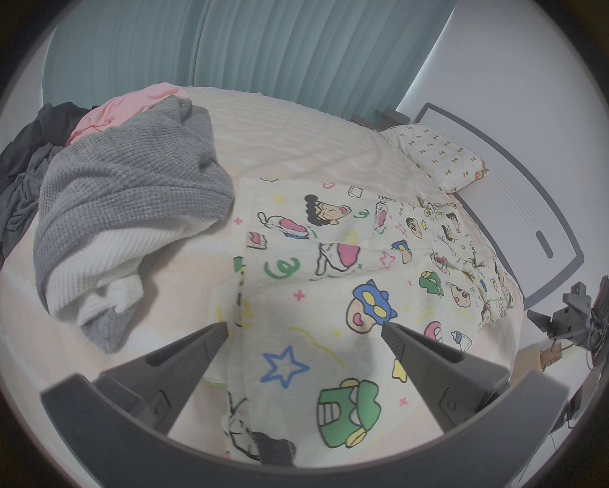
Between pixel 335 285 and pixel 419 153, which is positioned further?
pixel 419 153

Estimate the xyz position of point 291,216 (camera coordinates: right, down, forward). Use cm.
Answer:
(-1.2, -2.8, 17.0)

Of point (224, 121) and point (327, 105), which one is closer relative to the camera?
point (224, 121)

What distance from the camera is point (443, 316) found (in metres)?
0.15

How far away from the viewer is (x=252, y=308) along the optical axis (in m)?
0.10

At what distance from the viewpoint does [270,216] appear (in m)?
0.16

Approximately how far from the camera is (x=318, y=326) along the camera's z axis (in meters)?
0.10

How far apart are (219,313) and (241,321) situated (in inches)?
0.67

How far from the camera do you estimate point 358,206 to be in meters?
0.21

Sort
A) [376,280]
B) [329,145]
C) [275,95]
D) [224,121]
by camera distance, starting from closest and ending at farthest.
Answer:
[376,280] < [224,121] < [329,145] < [275,95]

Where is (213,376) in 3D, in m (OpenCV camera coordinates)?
(-0.053, 0.078, 0.073)

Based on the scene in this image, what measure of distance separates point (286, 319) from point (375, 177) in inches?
13.91

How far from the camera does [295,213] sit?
174 mm

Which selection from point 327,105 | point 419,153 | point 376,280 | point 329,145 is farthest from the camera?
point 327,105

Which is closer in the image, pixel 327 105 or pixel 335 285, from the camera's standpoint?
pixel 335 285

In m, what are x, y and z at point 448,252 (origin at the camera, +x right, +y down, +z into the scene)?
(0.290, 0.017, 0.262)

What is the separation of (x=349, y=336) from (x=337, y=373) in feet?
0.09

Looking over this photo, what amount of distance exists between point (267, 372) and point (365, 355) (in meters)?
0.07

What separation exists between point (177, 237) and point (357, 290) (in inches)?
5.91

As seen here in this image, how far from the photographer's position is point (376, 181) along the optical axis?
1.056 feet

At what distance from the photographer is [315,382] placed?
78 millimetres

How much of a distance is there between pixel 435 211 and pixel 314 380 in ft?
1.55

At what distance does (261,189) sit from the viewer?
0.17 m
